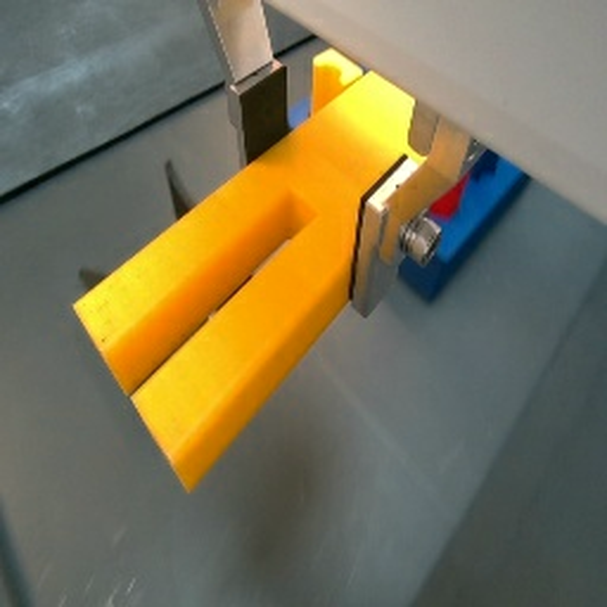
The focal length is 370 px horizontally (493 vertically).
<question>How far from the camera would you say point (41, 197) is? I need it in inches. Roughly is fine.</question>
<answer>Roughly 17 inches from the viewpoint.</answer>
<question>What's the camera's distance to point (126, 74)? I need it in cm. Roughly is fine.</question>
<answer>It's about 48 centimetres away.</answer>
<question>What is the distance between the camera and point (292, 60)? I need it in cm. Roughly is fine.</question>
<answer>Looks like 59 centimetres.</answer>
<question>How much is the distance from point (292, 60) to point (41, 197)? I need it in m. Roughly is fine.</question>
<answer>Approximately 0.39 metres.</answer>
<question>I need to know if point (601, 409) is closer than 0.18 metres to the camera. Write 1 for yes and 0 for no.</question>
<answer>0</answer>
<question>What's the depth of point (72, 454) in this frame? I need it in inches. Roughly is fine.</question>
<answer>It's roughly 11 inches from the lens.</answer>
